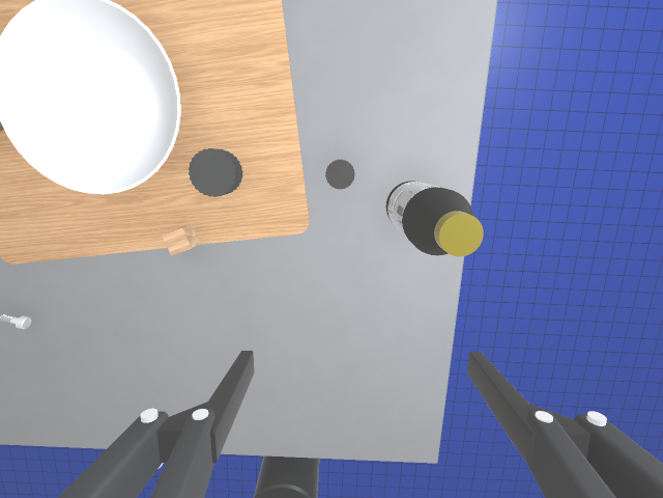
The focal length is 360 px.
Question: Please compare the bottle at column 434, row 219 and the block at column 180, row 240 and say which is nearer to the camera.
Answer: bottle

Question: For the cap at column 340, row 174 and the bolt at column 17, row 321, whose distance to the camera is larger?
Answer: bolt

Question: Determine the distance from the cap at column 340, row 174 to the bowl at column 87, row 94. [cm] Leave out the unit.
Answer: 28.5

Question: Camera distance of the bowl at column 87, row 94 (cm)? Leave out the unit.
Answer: 38.8

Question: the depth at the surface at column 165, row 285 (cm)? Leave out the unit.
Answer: 44.3

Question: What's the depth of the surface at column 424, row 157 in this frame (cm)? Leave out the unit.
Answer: 40.4

